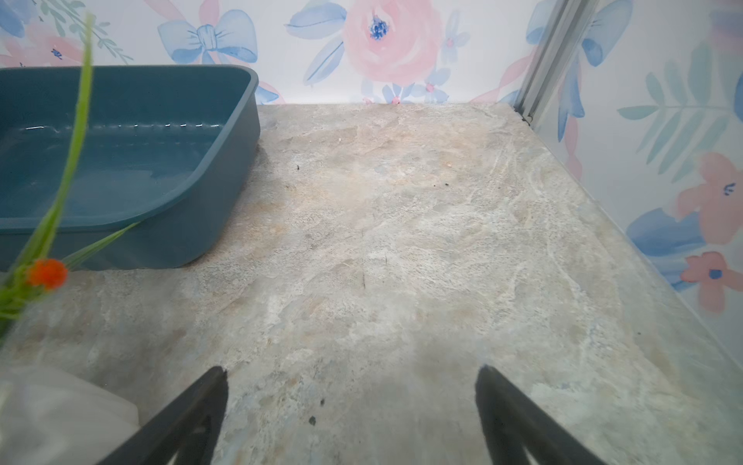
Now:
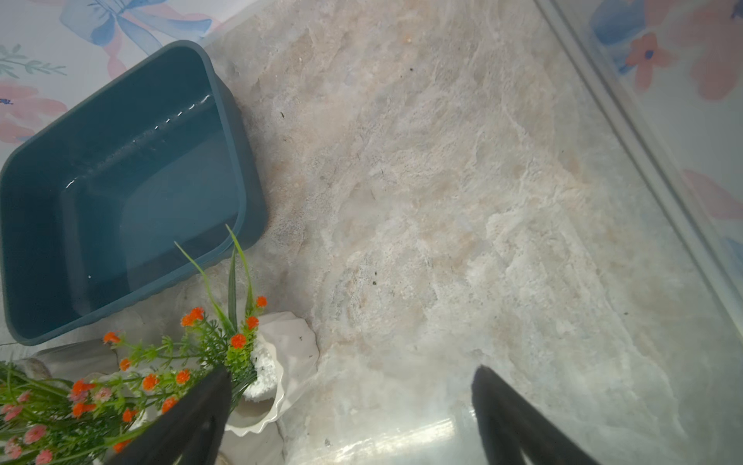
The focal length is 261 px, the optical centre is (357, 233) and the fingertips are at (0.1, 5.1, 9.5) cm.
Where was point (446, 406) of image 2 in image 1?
out of view
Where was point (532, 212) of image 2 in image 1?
[606, 409]
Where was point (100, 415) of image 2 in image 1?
out of view
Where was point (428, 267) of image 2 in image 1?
[418, 433]
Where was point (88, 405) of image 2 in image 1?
out of view
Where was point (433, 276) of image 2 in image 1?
[424, 457]
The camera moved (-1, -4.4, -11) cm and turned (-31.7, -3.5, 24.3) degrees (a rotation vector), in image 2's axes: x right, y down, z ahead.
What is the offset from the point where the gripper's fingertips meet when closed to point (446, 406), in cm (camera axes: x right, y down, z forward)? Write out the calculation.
In image 1: out of view, so can't triangulate
Depth ≈ 27.3 cm
Right of the camera ≈ 9.3 cm
Down from the camera ≈ 16.9 cm
From the fingertips = (right, down, depth) − fingertips = (9.3, 16.9, 27.3) − (0.1, 5.1, 9.5) = (9.2, 11.8, 17.8) cm
Between the fingers? no
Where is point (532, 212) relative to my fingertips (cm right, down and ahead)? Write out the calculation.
In image 1: (606, 409)
Lens distortion: small
Without the rotation = (606, 409) rotated by (31.7, 3.5, -24.3) degrees = (634, 141)
Disparity in x = 634 − 532 = 102 px
Pixels from centre = 634 − 357 = 277 px
Depth = (focal length × move right − pixels from centre × move ahead) / disparity = (261 × (-1) − 277 × (-11)) / 102 = (-261 − (-3047)) / 102 = 2786 / 102 = 27.3 cm
Right of the camera ≈ 18.3 cm
Down from the camera ≈ -2.0 cm
From the fingertips = (right, down, depth) − fingertips = (18.3, -2.0, 27.3) − (0.1, 5.1, 9.5) = (18.2, -7.1, 17.8) cm
Between the fingers? no
